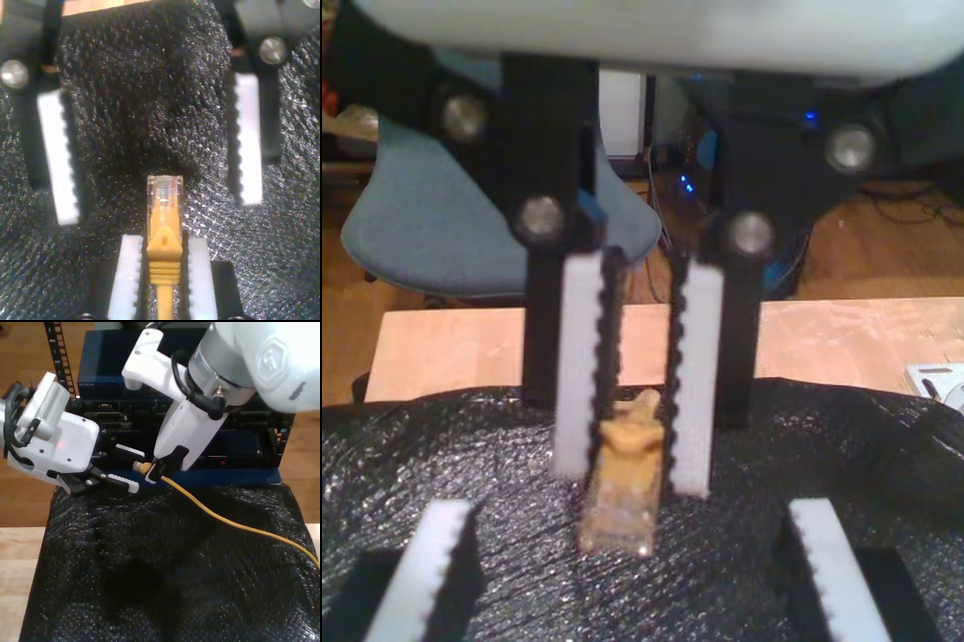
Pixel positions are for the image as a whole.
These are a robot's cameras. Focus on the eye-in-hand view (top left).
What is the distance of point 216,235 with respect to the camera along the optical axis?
1.424 ft

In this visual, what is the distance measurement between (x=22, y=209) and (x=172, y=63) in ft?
0.732

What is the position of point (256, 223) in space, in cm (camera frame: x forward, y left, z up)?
(43.4, -10.4, -6.8)

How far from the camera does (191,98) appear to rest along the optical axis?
43.5 centimetres

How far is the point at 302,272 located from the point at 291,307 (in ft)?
0.125

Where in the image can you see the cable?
(163, 234)

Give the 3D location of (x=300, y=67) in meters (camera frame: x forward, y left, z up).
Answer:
(0.435, -0.151, 0.099)

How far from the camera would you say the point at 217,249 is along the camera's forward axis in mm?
434

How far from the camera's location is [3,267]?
17.31 inches

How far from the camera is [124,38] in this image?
43.9 cm

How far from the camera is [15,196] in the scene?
43.9cm

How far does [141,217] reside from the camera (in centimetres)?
43.4

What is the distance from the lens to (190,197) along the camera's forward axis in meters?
0.435

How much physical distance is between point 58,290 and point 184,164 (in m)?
0.189

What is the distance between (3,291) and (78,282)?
0.265 ft
